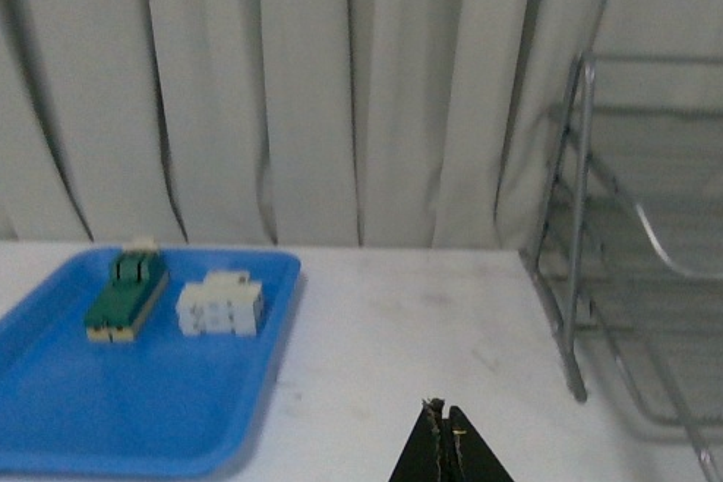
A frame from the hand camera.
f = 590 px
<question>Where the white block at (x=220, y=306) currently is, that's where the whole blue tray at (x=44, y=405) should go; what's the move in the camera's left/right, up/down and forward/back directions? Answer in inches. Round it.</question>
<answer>5 right; 3 up; 3 forward</answer>
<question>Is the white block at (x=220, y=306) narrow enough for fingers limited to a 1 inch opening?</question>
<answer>no</answer>
